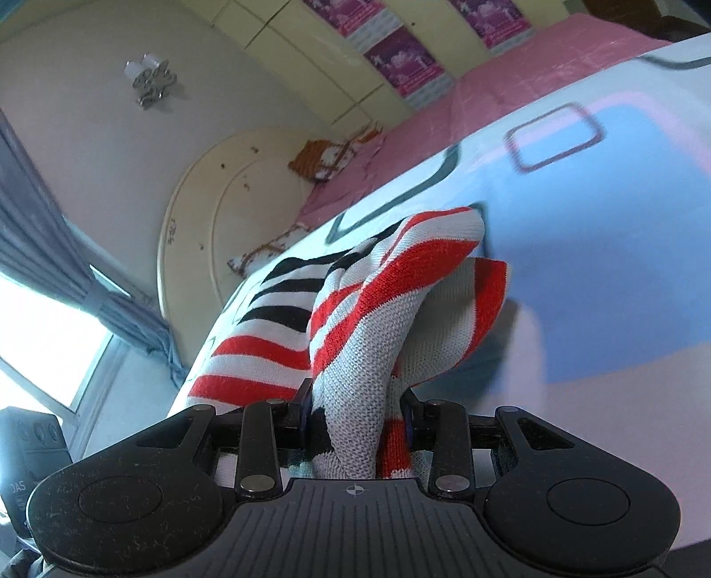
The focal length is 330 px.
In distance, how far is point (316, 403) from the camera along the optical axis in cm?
10.1

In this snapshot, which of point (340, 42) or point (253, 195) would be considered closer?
point (253, 195)

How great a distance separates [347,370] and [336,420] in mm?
15

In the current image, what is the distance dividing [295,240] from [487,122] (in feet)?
2.72

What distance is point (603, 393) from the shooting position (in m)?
0.13

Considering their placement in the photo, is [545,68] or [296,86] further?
[296,86]

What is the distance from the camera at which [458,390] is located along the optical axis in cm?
19.5

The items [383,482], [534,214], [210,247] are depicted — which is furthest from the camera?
[210,247]

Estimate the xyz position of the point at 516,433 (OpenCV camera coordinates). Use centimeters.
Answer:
(4.0, 3.2, 7.2)

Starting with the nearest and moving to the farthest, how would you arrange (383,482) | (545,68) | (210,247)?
1. (383,482)
2. (545,68)
3. (210,247)

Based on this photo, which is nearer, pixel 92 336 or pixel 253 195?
pixel 92 336

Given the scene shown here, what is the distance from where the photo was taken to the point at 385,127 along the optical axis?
2.21 meters

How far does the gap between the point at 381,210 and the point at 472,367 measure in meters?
0.30

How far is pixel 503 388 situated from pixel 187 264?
1.22 meters

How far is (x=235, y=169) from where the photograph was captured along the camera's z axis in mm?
1439

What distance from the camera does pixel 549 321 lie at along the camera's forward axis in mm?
174

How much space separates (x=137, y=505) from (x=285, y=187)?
5.823ft

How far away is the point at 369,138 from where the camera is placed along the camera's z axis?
6.756 ft

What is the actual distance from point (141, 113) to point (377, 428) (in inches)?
70.64

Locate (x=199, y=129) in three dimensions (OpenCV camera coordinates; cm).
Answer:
(-81.2, -92.6, 140.1)

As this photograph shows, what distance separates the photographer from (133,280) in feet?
3.36

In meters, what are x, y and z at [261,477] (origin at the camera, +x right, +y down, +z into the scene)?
(-0.019, 0.034, 0.058)

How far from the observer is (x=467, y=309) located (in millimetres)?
128
